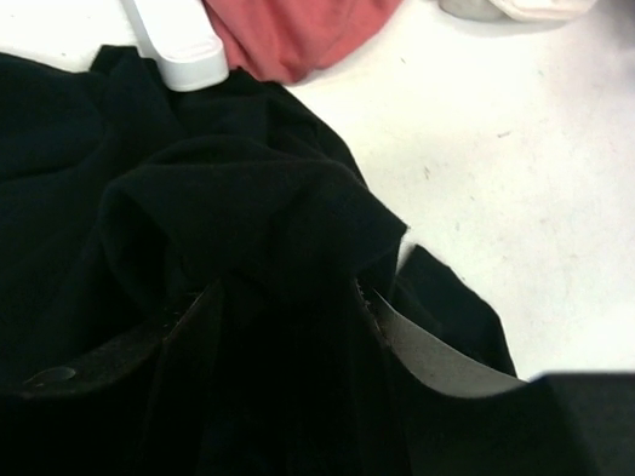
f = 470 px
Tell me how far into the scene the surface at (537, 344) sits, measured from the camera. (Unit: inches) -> 12.3
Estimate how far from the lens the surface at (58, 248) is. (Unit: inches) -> 6.5
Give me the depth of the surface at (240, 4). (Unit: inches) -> 8.3
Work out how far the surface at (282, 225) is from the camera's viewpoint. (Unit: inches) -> 6.2
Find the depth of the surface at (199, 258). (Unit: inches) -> 6.1
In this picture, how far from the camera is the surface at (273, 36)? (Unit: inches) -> 8.9
